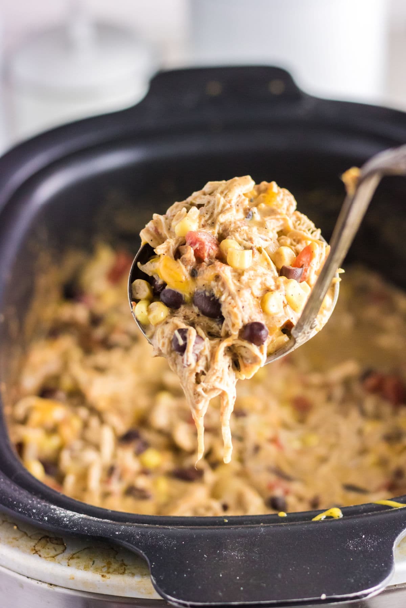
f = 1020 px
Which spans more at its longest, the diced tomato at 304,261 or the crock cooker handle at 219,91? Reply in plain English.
Of the diced tomato at 304,261 and the crock cooker handle at 219,91, the object with the longer maximum extent is the crock cooker handle.
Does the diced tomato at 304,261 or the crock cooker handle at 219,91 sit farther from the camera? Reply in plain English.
Between the crock cooker handle at 219,91 and the diced tomato at 304,261, the one that lies farther from the camera is the crock cooker handle.
